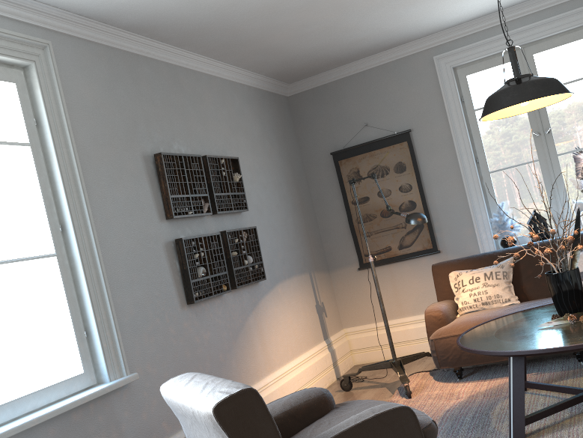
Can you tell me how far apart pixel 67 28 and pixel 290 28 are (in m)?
1.63

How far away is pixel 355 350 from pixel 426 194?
5.32ft

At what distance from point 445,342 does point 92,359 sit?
2.44 m

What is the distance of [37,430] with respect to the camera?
2894 millimetres

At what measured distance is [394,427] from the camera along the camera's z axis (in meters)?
2.43

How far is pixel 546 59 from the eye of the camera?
5.52 meters

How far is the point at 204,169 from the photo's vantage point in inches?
182

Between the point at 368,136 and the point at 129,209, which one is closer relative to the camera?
the point at 129,209

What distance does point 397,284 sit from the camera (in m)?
6.10

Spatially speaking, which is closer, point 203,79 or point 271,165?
point 203,79

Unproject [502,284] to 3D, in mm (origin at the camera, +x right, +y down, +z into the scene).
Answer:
(1581, 488, 4917)

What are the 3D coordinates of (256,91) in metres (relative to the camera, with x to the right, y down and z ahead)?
(-0.30, -1.10, 5.81)

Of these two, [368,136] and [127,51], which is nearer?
[127,51]

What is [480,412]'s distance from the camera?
3800 mm

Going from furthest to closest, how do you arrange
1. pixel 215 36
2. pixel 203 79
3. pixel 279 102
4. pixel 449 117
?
pixel 279 102
pixel 449 117
pixel 203 79
pixel 215 36

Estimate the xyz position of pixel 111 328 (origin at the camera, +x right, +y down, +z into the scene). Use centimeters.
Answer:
(-93, 56, 343)

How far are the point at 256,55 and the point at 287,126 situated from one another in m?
1.16

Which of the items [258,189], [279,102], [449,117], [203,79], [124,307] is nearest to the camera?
[124,307]

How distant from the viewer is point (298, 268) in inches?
226

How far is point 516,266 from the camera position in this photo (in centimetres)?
506

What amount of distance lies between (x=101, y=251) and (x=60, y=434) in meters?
0.97

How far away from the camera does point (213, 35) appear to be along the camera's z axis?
4.54 m

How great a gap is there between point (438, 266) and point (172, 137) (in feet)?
7.78
